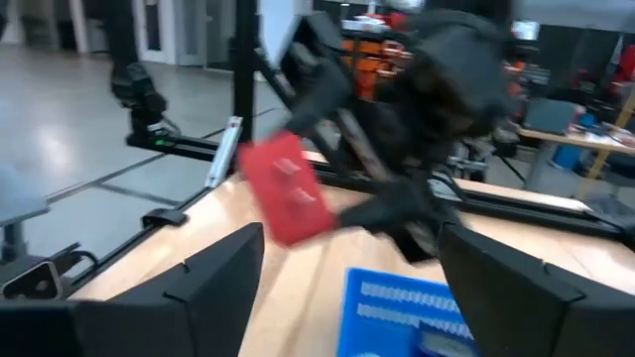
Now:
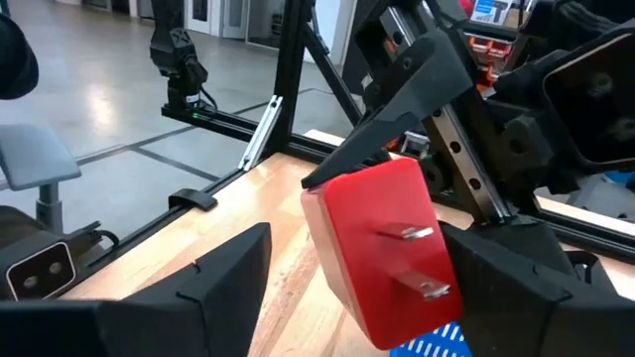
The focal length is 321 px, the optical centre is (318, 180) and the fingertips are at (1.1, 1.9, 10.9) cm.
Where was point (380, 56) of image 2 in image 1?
[296, 77]
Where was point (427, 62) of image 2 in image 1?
[321, 81]
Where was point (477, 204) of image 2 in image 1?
[375, 176]
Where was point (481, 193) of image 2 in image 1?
[377, 168]
